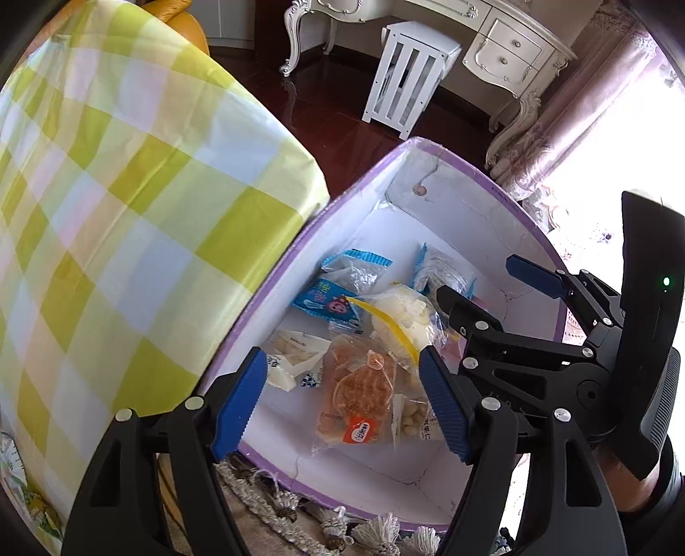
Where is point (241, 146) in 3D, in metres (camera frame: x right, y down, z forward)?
(-0.070, -0.095, 0.154)

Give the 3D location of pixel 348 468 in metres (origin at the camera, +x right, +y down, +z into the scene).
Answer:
(0.005, 0.182, 0.215)

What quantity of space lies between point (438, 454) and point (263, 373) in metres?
0.259

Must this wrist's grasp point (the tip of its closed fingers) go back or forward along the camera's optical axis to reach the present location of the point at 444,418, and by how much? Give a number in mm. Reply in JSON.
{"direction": "back", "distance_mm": 50}

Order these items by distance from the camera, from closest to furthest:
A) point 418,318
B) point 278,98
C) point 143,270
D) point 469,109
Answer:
1. point 143,270
2. point 418,318
3. point 278,98
4. point 469,109

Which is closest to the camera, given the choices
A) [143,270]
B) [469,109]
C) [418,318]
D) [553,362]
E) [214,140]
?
[553,362]

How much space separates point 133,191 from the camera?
0.136 m

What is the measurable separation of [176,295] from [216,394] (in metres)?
0.076

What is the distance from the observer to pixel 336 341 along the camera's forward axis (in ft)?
0.788

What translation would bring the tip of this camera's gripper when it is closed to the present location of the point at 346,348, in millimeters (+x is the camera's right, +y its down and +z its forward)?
(3, 24, 105)

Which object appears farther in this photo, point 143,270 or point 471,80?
point 471,80

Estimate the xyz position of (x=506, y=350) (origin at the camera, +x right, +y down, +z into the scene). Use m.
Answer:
(0.077, 0.031, 0.105)

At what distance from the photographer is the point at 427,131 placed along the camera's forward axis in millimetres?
1086

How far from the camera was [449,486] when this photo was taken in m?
0.192

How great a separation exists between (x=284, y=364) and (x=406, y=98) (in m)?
1.061

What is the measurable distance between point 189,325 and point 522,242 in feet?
1.082

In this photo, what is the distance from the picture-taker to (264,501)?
4.19 inches

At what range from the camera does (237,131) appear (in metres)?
0.149

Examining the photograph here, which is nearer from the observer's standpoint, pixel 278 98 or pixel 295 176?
pixel 295 176

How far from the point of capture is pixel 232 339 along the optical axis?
5.96 inches

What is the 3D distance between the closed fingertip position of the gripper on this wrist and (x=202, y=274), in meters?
0.088

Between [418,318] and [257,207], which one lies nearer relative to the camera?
[257,207]

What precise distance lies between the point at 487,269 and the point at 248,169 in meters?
0.313

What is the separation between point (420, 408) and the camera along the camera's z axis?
24.9cm

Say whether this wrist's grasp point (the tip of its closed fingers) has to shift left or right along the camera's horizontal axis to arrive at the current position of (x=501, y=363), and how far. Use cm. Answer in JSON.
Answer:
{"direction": "right", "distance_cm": 7.0}

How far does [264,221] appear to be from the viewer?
14.9 cm

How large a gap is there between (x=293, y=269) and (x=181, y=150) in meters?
0.128
